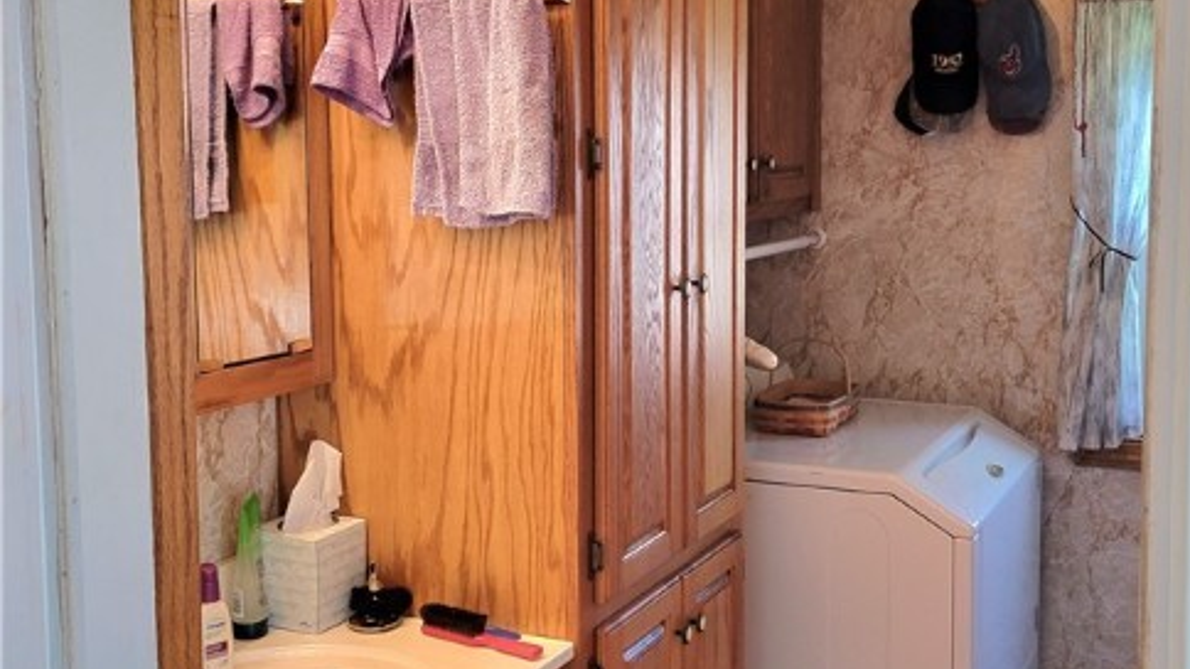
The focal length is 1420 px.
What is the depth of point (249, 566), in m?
1.92
